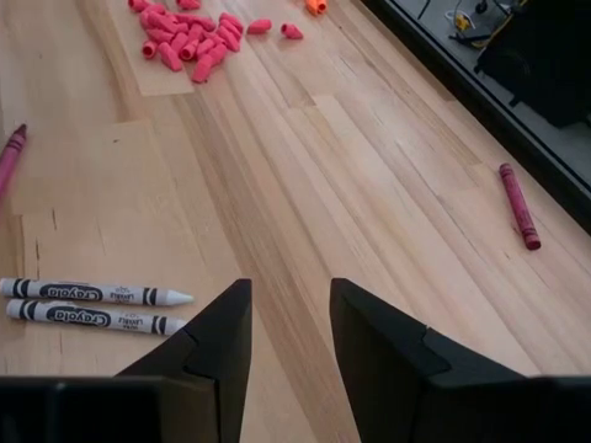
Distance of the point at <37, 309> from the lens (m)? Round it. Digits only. 0.18
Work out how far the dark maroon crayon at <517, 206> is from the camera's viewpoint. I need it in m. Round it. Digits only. 0.32
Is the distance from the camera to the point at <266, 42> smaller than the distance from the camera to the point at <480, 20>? Yes.
